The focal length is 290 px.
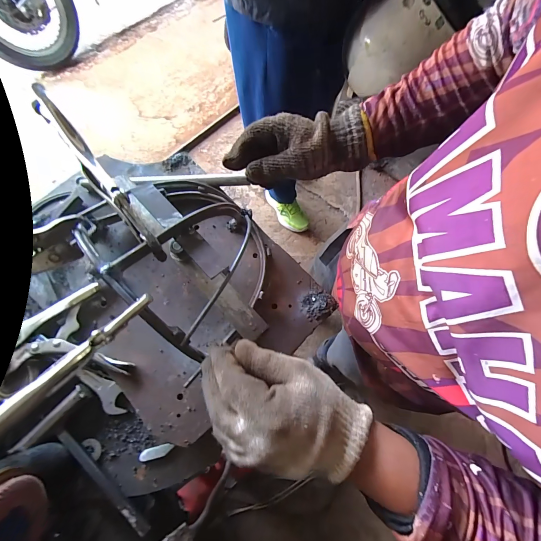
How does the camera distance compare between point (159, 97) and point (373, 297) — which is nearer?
point (373, 297)

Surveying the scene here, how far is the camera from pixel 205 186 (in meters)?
0.435

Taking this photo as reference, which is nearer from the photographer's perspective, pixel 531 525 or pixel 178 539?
pixel 531 525

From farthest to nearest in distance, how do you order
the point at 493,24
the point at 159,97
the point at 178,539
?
the point at 159,97
the point at 178,539
the point at 493,24

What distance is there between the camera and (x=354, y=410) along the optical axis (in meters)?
0.248

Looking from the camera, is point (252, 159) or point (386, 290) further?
point (252, 159)

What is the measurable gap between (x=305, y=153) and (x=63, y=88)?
87.91 inches

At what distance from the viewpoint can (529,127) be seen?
0.524 ft

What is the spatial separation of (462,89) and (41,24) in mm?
2530

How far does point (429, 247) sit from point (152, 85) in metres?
2.049

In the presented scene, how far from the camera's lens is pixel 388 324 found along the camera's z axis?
0.879 feet

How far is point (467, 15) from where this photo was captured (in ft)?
1.874

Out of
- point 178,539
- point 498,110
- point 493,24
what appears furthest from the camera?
point 178,539

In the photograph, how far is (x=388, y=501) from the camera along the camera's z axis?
0.236 m

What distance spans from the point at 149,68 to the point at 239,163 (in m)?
1.951

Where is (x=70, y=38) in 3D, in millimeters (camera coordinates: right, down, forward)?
(-1343, -1561, 1946)

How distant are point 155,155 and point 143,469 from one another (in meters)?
1.475

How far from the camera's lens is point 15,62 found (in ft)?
5.998

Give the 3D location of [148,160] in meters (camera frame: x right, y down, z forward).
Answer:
(-0.630, -0.569, 1.493)

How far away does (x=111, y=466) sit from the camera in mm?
351

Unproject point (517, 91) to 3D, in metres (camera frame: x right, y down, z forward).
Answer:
(0.138, -0.100, 0.162)

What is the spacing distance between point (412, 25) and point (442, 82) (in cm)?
44.4

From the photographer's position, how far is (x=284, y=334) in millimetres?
385
